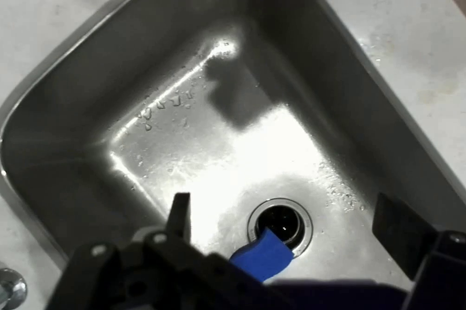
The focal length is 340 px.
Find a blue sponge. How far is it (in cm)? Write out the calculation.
Pixel: (263, 257)
Endpoints: (249, 244), (276, 273)
Apparent size = √((276 − 249)² + (273 − 244)²) = 40 px
Real size ≈ 7.2 cm
Distance from the camera = focal length × real size / apparent size = 340 × 7.2 / 40 = 61.2 cm
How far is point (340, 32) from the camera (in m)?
0.353
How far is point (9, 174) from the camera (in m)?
0.413
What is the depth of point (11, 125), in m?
0.399
